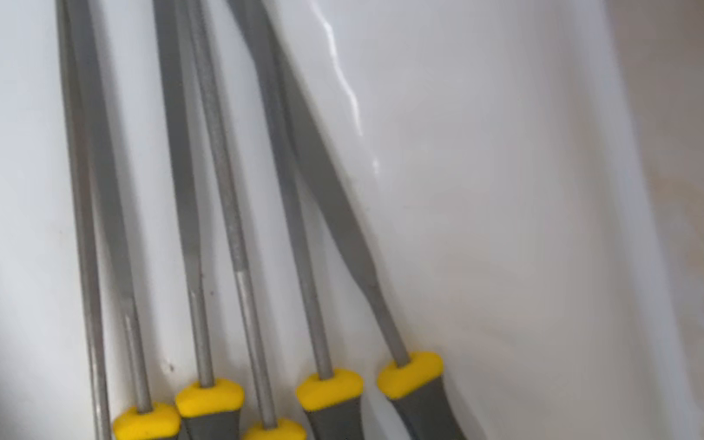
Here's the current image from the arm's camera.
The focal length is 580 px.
Point (419,286) has a depth from the camera of 152 millimetres.
Relative to the camera, point (9,359) sits at a depth of 126 millimetres.
A straight line from point (115,111) to point (166,329) would be 50 millimetres long.
Point (166,329) has a depth from the camera of 138 millimetres.
